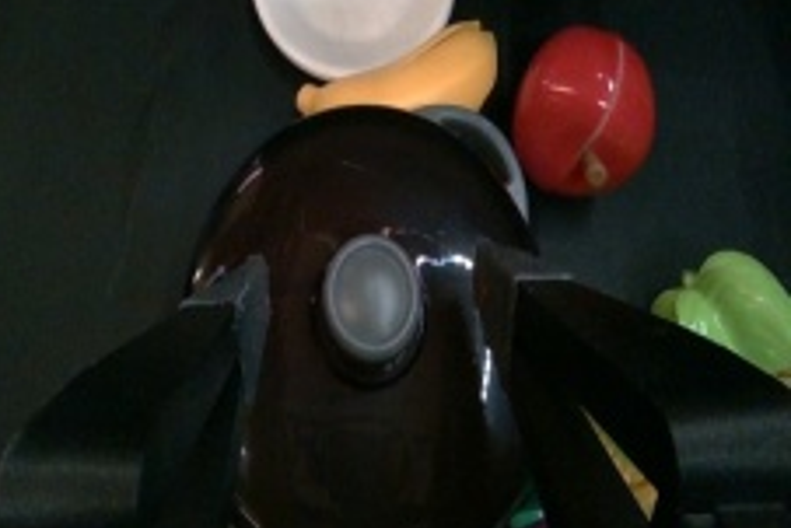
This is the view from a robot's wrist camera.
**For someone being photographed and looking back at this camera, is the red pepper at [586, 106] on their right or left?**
Left

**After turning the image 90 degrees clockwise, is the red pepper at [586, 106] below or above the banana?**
Below

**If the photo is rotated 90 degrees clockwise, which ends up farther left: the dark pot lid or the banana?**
The dark pot lid

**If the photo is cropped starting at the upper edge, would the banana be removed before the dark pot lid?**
Yes

